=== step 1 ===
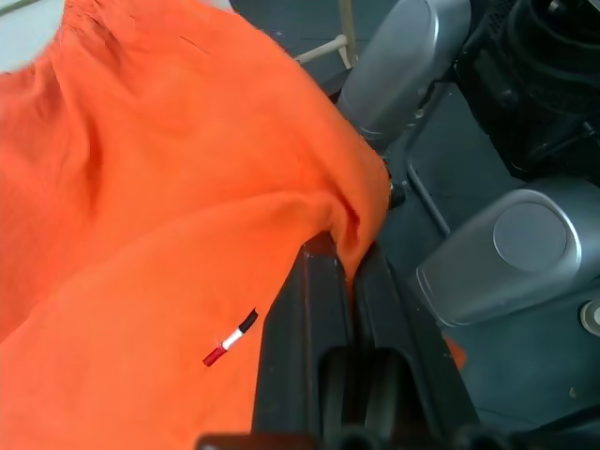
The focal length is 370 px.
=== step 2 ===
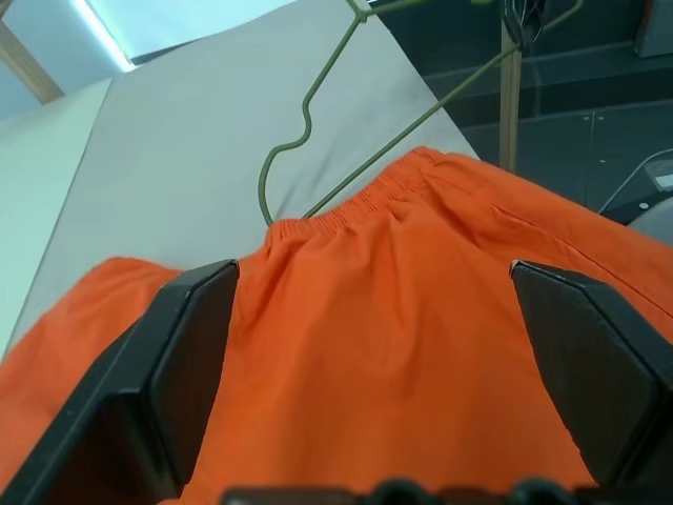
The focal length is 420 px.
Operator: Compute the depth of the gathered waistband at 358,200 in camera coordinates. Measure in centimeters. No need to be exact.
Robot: Close to 27 centimeters.
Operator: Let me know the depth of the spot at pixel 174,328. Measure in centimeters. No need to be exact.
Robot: Depth: 7 centimeters.
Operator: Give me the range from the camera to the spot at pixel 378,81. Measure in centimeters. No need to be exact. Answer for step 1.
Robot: The depth is 39 centimeters.
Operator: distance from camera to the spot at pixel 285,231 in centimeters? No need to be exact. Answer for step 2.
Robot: Roughly 27 centimeters from the viewpoint.
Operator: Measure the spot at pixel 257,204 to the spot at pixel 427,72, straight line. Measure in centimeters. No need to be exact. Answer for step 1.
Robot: Around 32 centimeters, point to point.
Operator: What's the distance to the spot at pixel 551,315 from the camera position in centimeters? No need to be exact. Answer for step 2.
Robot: 9 centimeters, roughly.
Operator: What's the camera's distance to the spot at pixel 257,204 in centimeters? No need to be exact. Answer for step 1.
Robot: Depth: 11 centimeters.
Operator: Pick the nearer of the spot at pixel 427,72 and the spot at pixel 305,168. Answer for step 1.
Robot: It's the spot at pixel 305,168.
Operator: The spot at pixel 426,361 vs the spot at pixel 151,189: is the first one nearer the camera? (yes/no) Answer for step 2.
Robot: yes
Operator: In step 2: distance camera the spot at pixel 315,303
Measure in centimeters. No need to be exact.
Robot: It's roughly 21 centimeters from the lens.
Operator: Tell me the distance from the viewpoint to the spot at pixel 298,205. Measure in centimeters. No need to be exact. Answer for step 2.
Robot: Close to 32 centimeters.
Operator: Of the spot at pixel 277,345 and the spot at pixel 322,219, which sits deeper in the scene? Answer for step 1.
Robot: The spot at pixel 322,219.
